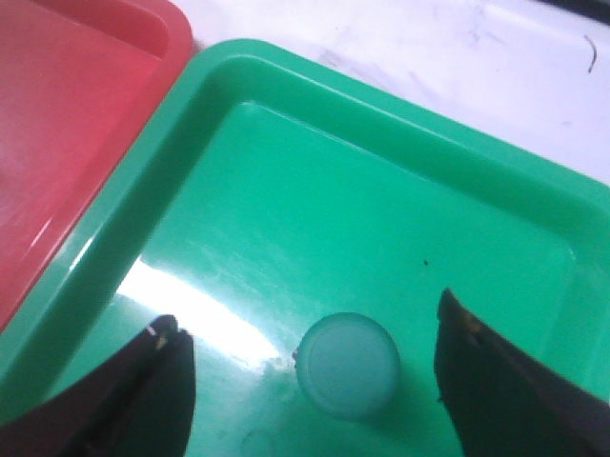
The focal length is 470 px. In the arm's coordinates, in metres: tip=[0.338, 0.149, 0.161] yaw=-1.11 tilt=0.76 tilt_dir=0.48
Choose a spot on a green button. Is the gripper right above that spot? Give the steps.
Green button: pixel (348, 361)
Going straight down, the gripper lands at: (317, 367)
Error right in the picture: about 0.012 m
Error up in the picture: about 0.002 m
Picture right, in the arm's axes = (cos(yaw), sin(yaw)) = (cos(-1.11), sin(-1.11)) = (0.445, -0.896)
Picture up, in the arm's axes = (-sin(yaw), cos(yaw)) = (0.896, 0.445)
Move = error right * picture right + error up * picture up = 0.012 * (0.445, -0.896) + 0.002 * (0.896, 0.445) = (0.007, -0.010) m
New position = tip + move = (0.338, 0.149) + (0.007, -0.010) = (0.345, 0.139) m
Length of the move = sqrt(0.007^2 + (-0.010)^2) = 0.012 m
Lined up (within 0.02 m)? 0.012 < 0.02, so yes
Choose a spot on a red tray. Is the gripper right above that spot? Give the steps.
Red tray: pixel (90, 67)
Going straight down, the gripper lands at: (317, 367)
Error right in the picture: about -0.139 m
Error up in the picture: about 0.190 m
Picture right, in the arm's axes = (cos(yaw), sin(yaw)) = (cos(-1.11), sin(-1.11)) = (0.445, -0.896)
Picture up, in the arm's axes = (-sin(yaw), cos(yaw)) = (0.896, 0.445)
Move = error right * picture right + error up * picture up = -0.139 * (0.445, -0.896) + 0.190 * (0.896, 0.445) = (0.108, 0.209) m
New position = tip + move = (0.338, 0.149) + (0.108, 0.209) = (0.446, 0.358) m
Length of the move = sqrt(0.108^2 + 0.209^2) = 0.235 m
Lined up (within 0.02 m)? 0.235 >= 0.02, so no
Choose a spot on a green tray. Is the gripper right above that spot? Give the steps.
Green tray: pixel (284, 195)
Going straight down, the gripper lands at: (317, 367)
Error right in the picture: about -0.017 m
Error up in the picture: about 0.101 m
Picture right, in the arm's axes = (cos(yaw), sin(yaw)) = (cos(-1.11), sin(-1.11)) = (0.445, -0.896)
Picture up, in the arm's axes = (-sin(yaw), cos(yaw)) = (0.896, 0.445)
Move = error right * picture right + error up * picture up = -0.017 * (0.445, -0.896) + 0.101 * (0.896, 0.445) = (0.083, 0.060) m
New position = tip + move = (0.338, 0.149) + (0.083, 0.060) = (0.421, 0.209) m
Length of the move = sqrt(0.083^2 + 0.060^2) = 0.102 m
Lined up (within 0.02 m)? 0.102 >= 0.02, so no
